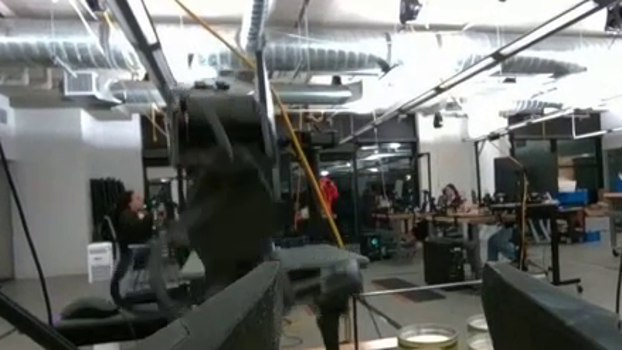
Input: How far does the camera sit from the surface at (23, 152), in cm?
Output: around 539.4 cm
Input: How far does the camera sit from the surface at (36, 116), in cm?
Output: around 542.6 cm
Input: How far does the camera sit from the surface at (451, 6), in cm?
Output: around 420.5 cm
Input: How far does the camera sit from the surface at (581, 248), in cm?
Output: around 500.0 cm
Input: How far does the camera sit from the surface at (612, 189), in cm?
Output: around 477.8 cm
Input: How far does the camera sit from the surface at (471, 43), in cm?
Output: around 469.6 cm
